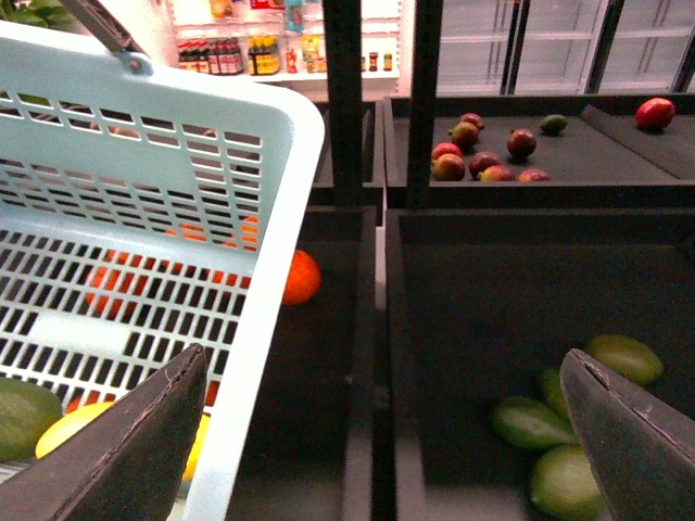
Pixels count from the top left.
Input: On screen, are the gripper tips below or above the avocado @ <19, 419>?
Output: above
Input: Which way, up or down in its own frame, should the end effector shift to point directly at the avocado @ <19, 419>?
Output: down
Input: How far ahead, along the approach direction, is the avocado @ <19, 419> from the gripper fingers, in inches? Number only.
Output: 5.7
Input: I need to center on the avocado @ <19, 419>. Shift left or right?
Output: left
